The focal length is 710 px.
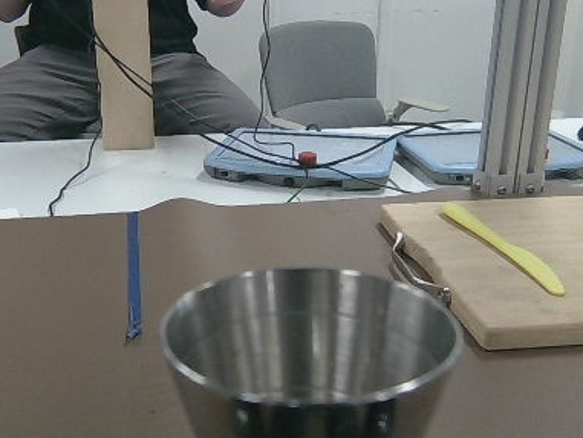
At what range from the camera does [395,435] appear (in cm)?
19.8

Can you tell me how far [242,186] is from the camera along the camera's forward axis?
110.6cm

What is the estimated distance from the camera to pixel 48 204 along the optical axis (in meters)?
1.023

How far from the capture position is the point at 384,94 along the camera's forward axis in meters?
2.780

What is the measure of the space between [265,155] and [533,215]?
562mm

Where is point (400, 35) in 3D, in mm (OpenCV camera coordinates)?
(412, -696, 2706)

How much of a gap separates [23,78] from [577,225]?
46.88 inches

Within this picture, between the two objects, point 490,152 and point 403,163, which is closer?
point 490,152

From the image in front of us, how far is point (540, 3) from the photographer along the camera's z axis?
688 millimetres

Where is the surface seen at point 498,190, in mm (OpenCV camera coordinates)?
(214, -30, 754)

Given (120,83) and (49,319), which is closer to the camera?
(49,319)

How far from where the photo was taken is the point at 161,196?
41.69 inches

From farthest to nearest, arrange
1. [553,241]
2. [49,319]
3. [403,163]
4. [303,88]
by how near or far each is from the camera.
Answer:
[303,88], [403,163], [553,241], [49,319]

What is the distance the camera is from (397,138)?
1264 millimetres

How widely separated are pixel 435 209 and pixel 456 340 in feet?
1.552

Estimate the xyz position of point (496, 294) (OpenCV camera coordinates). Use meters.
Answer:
(0.147, 0.054, 0.525)

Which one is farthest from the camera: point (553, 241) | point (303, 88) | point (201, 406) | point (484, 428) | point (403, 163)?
point (303, 88)

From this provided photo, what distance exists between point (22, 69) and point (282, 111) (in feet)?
2.889

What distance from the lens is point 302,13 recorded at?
2.585m

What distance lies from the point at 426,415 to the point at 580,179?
104.9cm

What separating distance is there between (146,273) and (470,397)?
27.7 centimetres

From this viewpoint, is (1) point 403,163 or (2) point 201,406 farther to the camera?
(1) point 403,163

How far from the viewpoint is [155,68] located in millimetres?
1560
